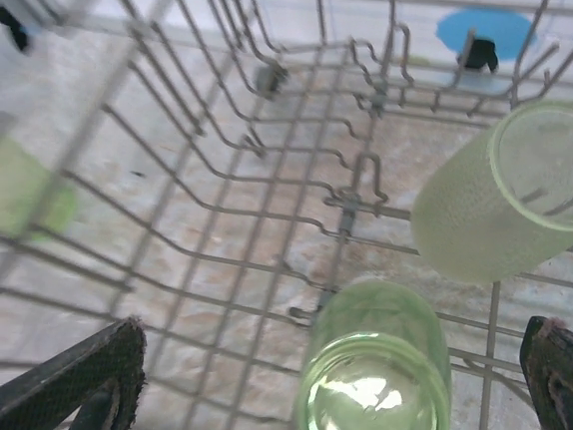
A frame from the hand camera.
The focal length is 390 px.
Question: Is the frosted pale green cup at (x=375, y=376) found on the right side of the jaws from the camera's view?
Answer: Yes.

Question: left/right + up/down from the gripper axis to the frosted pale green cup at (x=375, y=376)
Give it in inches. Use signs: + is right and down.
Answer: [0.8, 2.6]

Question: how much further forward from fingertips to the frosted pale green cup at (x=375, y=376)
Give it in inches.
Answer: 1.8

